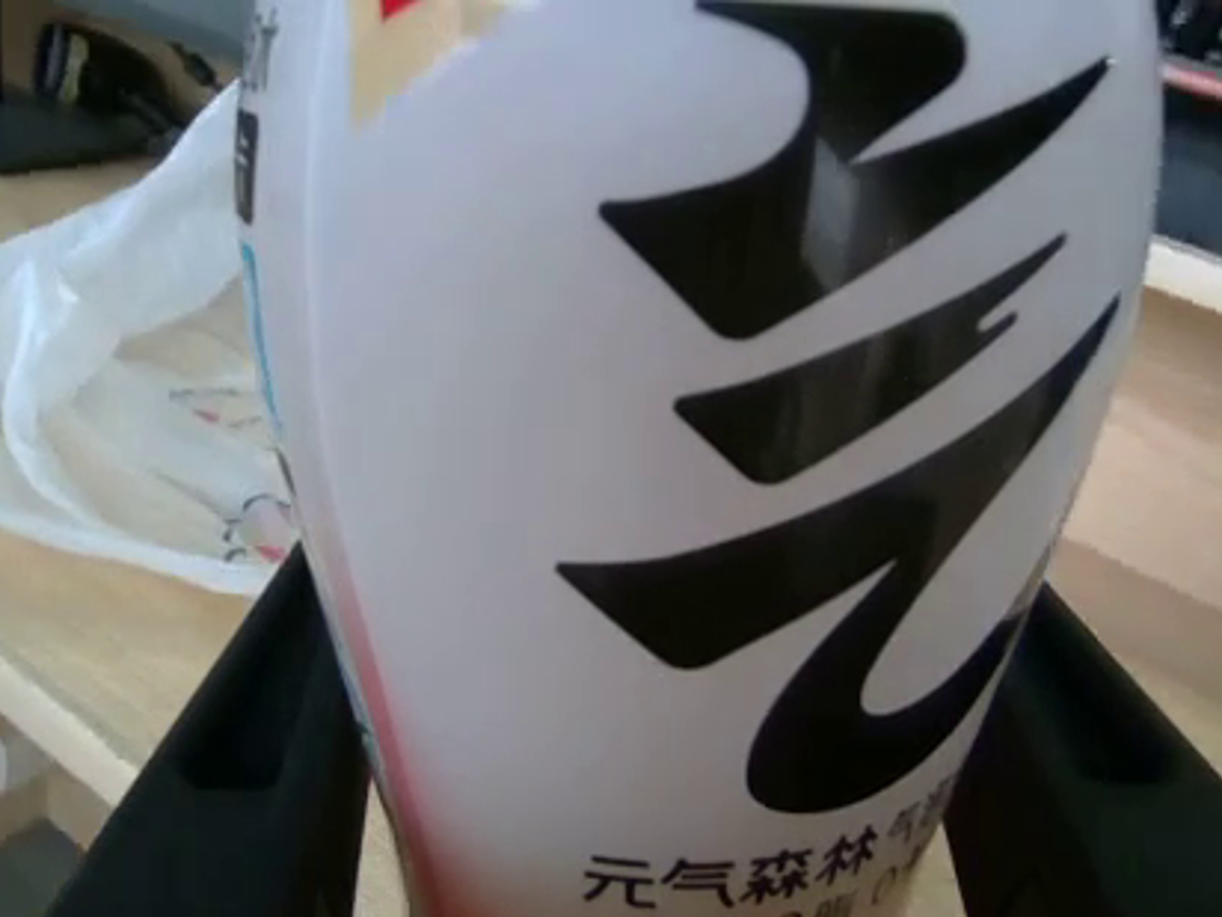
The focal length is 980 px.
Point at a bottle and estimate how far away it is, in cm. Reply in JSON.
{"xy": [698, 256], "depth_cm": 5.5}
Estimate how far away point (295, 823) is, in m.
0.075
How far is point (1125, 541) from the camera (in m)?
0.578
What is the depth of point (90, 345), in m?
0.370
